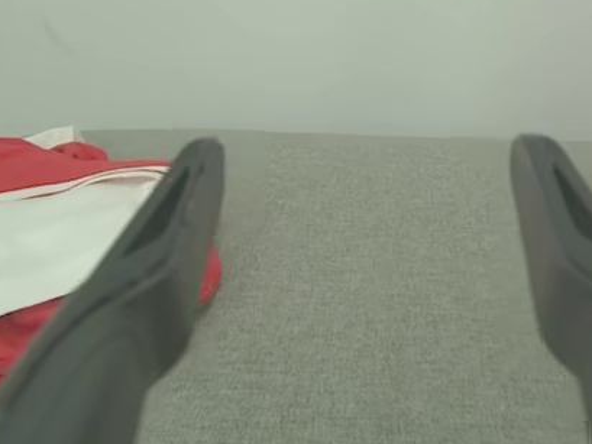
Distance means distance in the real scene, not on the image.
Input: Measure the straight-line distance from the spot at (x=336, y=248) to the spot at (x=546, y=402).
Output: About 12.9 centimeters apart.
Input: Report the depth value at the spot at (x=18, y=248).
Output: 30.7 centimeters from the camera.
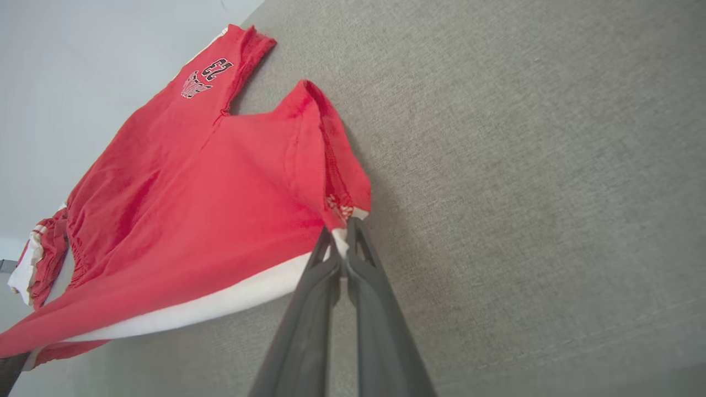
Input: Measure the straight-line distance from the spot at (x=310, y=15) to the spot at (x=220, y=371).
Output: About 31.0 centimeters apart.
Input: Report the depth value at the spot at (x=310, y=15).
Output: 24.6 centimeters from the camera.
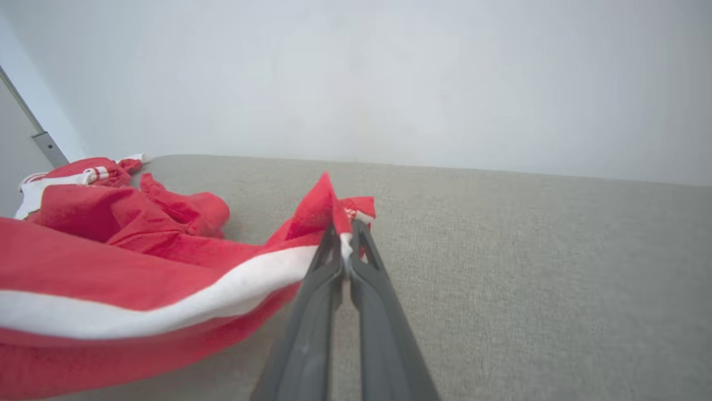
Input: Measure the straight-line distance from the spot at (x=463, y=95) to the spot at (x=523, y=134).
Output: About 12.0 centimeters apart.
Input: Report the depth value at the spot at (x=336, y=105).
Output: 53.4 centimeters from the camera.
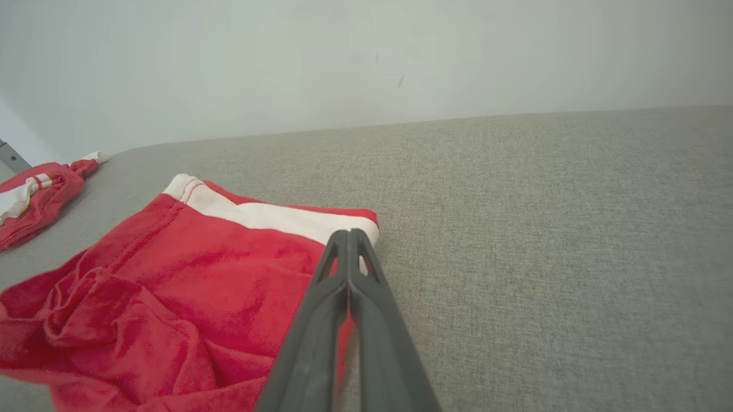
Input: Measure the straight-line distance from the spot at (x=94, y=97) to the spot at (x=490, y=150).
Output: About 88.4 centimeters apart.
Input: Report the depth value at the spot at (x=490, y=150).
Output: 26.0 centimeters from the camera.
